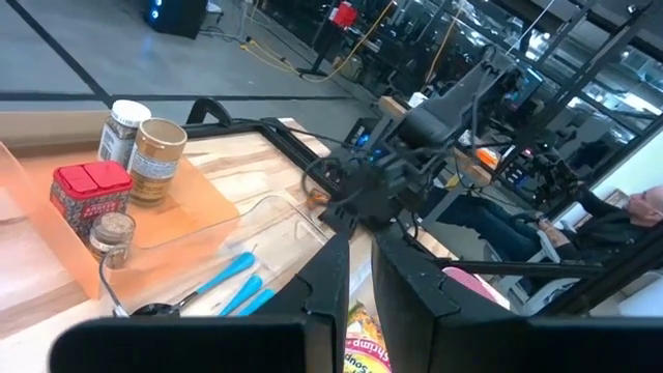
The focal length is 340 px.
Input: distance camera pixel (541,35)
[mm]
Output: 3823
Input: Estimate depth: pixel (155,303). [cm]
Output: 37.7
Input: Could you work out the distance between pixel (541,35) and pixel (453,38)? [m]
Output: 0.976
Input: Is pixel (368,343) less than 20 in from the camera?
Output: Yes.
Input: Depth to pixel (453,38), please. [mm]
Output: 4236
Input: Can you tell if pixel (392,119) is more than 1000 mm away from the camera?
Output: Yes.
